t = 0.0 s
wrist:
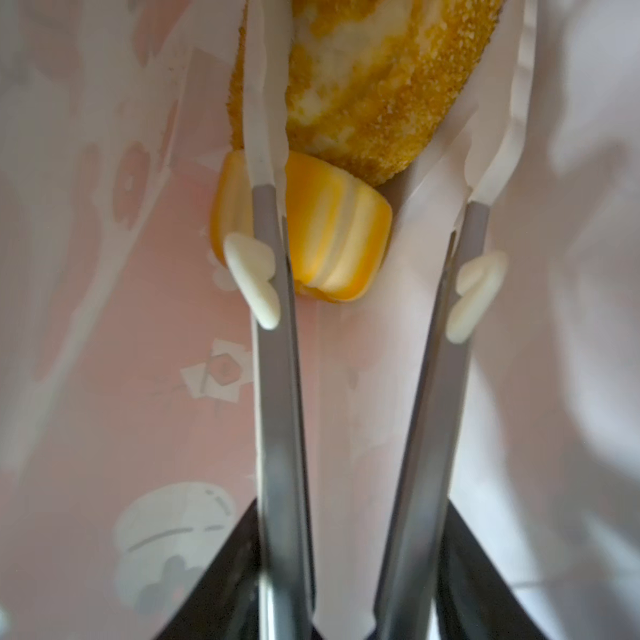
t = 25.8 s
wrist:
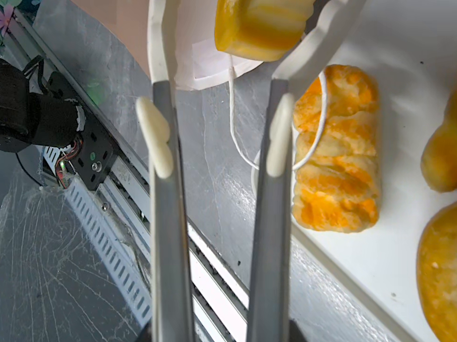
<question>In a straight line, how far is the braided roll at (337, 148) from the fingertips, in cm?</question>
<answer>From the fingertips, the distance to the braided roll at (337, 148) comes to 15.4 centimeters.</answer>
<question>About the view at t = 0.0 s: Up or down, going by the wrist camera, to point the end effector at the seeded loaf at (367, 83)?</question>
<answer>Going by the hand-eye camera, the hand must shift toward the seeded loaf at (367, 83) up.</answer>
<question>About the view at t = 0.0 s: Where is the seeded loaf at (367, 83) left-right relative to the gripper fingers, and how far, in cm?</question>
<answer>The side offset from the fingertips to the seeded loaf at (367, 83) works out to 0.9 centimeters to the right.</answer>
